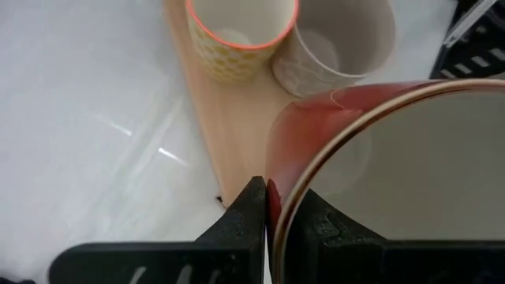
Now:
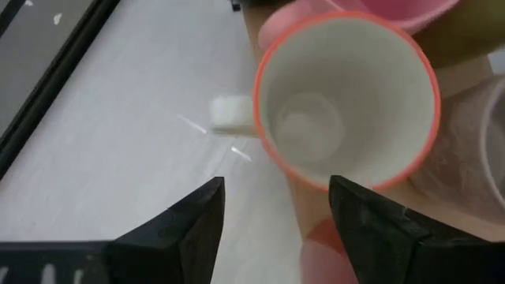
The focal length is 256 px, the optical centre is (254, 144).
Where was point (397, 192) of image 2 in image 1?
[270, 91]
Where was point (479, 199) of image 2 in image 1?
[298, 56]
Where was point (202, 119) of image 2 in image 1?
[118, 66]
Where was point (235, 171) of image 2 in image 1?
[151, 112]
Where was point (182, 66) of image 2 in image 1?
[97, 18]
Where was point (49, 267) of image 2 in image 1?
on the gripper
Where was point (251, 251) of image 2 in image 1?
[168, 182]
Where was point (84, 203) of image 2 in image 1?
out of view
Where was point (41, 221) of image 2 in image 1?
out of view
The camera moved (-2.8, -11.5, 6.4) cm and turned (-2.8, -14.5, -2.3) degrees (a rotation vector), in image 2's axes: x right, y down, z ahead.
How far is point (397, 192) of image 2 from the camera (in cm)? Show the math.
In image 1: (270, 91)
Lens distortion: small
Corrected for the turn = (270, 91) rotated by (2.8, 14.5, 2.3) degrees = (341, 77)
Shift in y = 77 - 192 = -115 px
Pixels from centre = 77 - 144 = -67 px
Depth = (focal length * move down - pixels from centre * move ahead) / shift = (256 * (-11.5) - (-67) * 6.4) / (-115) = (-2944 - (-428.8)) / (-115) = -2515.2 / (-115) = 21.9 cm
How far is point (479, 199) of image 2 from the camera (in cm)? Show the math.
In image 1: (298, 56)
Lens distortion: small
Corrected for the turn = (298, 56) rotated by (2.8, 14.5, 2.3) degrees = (375, 37)
Shift in y = 37 - 199 = -162 px
Pixels from centre = 37 - 144 = -107 px
Depth = (focal length * move down - pixels from centre * move ahead) / shift = (256 * (-11.5) - (-107) * 6.4) / (-162) = (-2944 - (-684.8)) / (-162) = -2259.2 / (-162) = 13.9 cm
